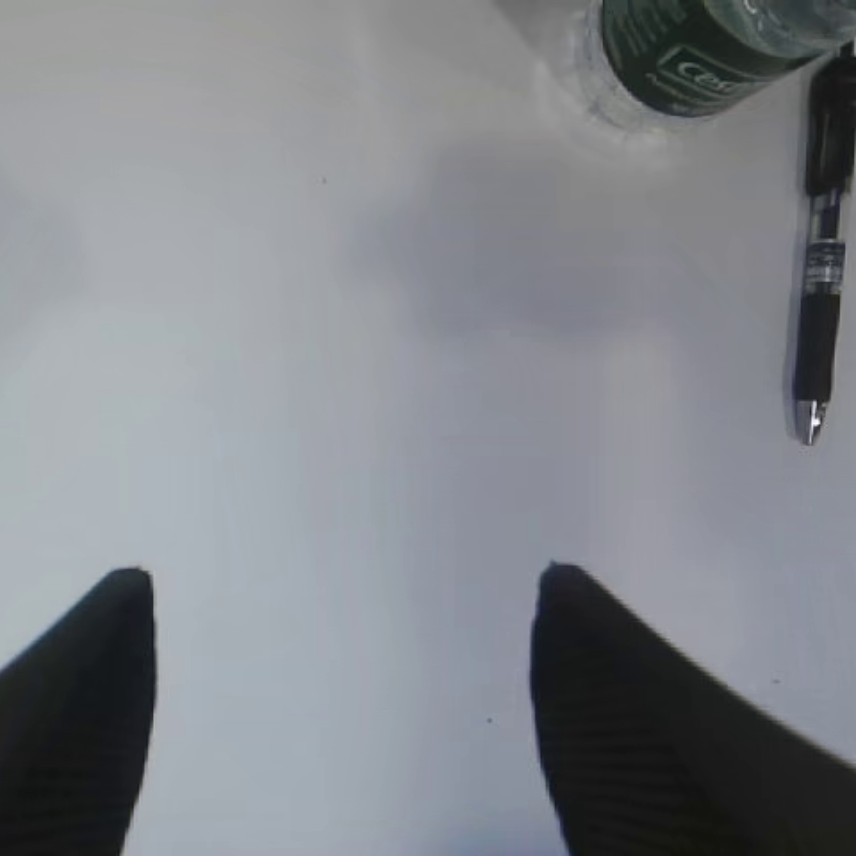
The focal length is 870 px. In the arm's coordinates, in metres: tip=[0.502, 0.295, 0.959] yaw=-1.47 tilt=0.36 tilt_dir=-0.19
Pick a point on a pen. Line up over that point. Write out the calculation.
Pen: at (837, 84)
Where the gripper would land: (279, 481)
Offset right in the image ≈ 0.196 m
Offset up in the image ≈ 0.142 m
Image right, in the arm's axes = (cos(yaw), sin(yaw)) = (cos(-1.47), sin(-1.47)) = (0.101, -0.995)
Image up, in the arm's axes = (-sin(yaw), cos(yaw)) = (0.995, 0.101)
Move = offset right × image right + offset up × image up = 0.196 × (0.101, -0.995) + 0.142 × (0.995, 0.101) = (0.161, -0.181) m
Target = tip + move = (0.502, 0.295) + (0.161, -0.181) = (0.663, 0.114) m
Distance to move = √(0.161² + (-0.181)²) = 0.242 m
Lined up already (within 0.02 m)? 0.242 ≥ 0.02, so no
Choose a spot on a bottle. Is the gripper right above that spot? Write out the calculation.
Bottle: at (662, 63)
Where the gripper would land: (279, 481)
Offset right in the image ≈ 0.111 m
Offset up in the image ≈ 0.130 m
Image right, in the arm's axes = (cos(yaw), sin(yaw)) = (cos(-1.47), sin(-1.47)) = (0.101, -0.995)
Image up, in the arm's axes = (-sin(yaw), cos(yaw)) = (0.995, 0.101)
Move = offset right × image right + offset up × image up = 0.111 × (0.101, -0.995) + 0.130 × (0.995, 0.101) = (0.141, -0.097) m
Target = tip + move = (0.502, 0.295) + (0.141, -0.097) = (0.643, 0.198) m
Distance to move = √(0.141² + (-0.097)²) = 0.171 m
Lined up (within 0.02 m)? 0.171 ≥ 0.02, so no
